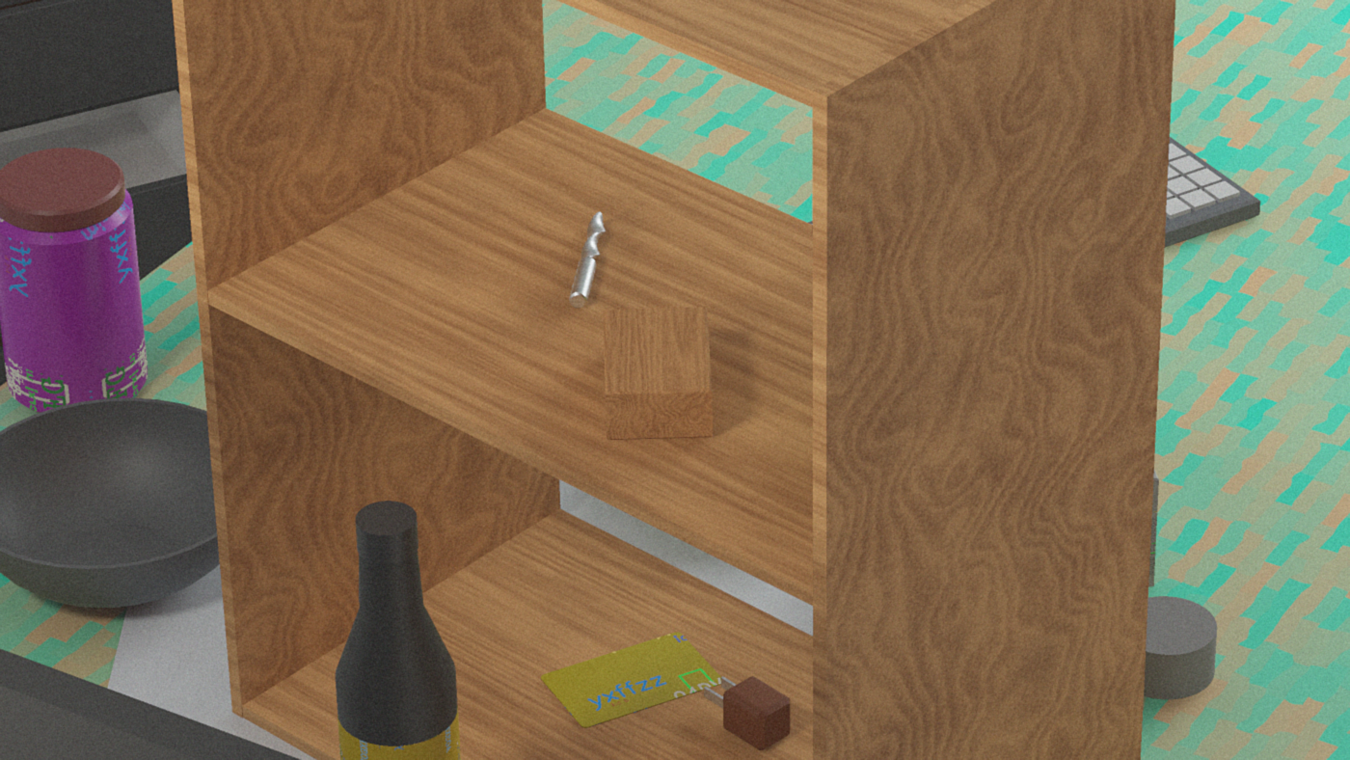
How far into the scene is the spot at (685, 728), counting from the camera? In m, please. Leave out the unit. 2.48
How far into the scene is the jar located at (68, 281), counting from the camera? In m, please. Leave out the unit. 2.71
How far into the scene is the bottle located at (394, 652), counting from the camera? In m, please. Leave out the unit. 2.28
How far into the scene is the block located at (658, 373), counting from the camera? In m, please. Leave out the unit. 2.24
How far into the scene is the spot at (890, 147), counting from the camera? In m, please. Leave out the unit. 2.04
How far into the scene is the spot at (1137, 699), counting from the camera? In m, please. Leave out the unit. 2.39
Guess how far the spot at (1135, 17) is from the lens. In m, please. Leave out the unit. 2.15
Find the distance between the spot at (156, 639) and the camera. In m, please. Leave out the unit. 2.57
